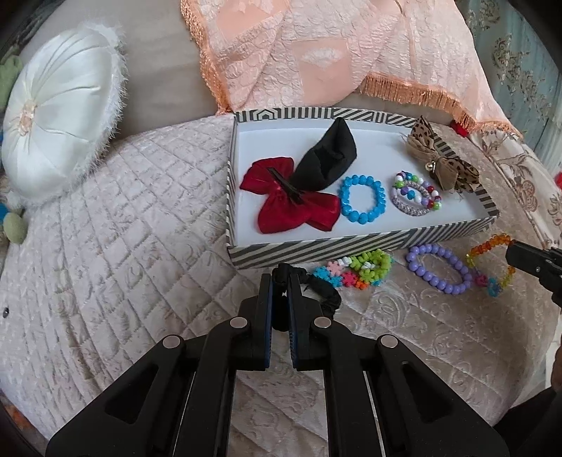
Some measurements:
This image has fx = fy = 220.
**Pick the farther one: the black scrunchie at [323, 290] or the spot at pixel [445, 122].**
The spot at pixel [445, 122]

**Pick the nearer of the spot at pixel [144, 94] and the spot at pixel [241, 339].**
The spot at pixel [241, 339]

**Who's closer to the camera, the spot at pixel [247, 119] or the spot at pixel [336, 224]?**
The spot at pixel [336, 224]

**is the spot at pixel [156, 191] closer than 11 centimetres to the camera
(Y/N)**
N

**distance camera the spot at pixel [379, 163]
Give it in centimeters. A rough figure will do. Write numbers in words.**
Twenty-six centimetres

